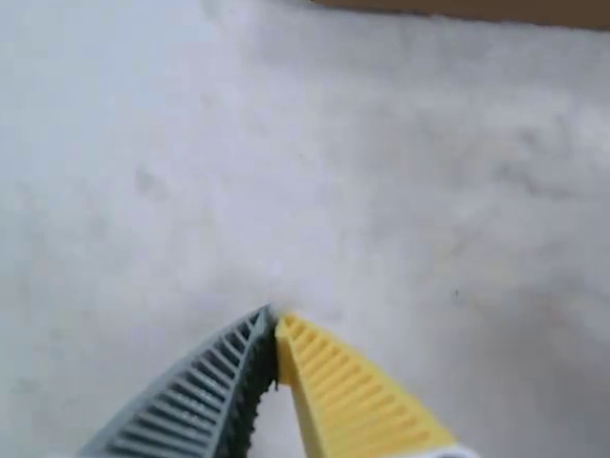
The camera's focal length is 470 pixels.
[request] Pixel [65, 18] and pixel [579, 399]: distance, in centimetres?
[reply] 25.1 centimetres
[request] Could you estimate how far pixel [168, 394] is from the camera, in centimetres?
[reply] 9.0 centimetres
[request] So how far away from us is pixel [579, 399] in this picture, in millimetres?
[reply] 138 millimetres
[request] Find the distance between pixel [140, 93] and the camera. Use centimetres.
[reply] 19.6 centimetres
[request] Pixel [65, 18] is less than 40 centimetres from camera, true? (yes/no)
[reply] yes
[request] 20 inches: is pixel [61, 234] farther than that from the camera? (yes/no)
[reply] no
